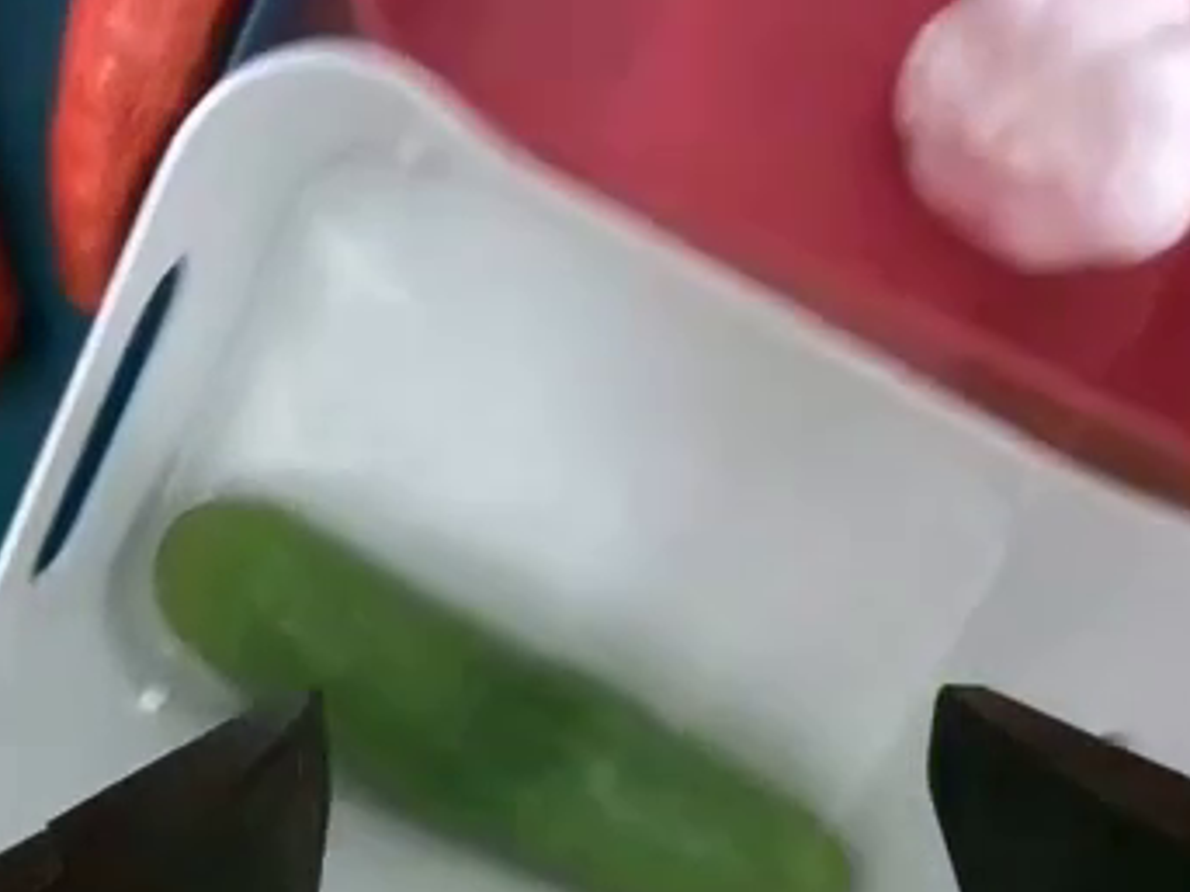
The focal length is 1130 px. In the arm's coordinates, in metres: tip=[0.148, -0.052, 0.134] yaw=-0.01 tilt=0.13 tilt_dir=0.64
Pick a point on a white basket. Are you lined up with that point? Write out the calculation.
White basket: at (553, 366)
Going straight down, the gripper lands at: (510, 463)
Offset right in the picture ≈ 0.010 m
Offset up in the picture ≈ 0.021 m
Picture right, in the arm's axes = (cos(yaw), sin(yaw)) = (cos(-0.01), sin(-0.01)) = (1.000, -0.010)
Picture up, in the arm's axes = (-sin(yaw), cos(yaw)) = (0.010, 1.000)
Move = offset right * picture right + offset up * picture up = 0.010 * (1.000, -0.010) + 0.021 * (0.010, 1.000) = (0.010, 0.021) m
New position = tip + move = (0.148, -0.052) + (0.010, 0.021) = (0.158, -0.031) m
Length of the move = sqrt(0.010^2 + 0.021^2) = 0.023 m
Lined up (within 0.02 m)? 0.023 >= 0.02, so no
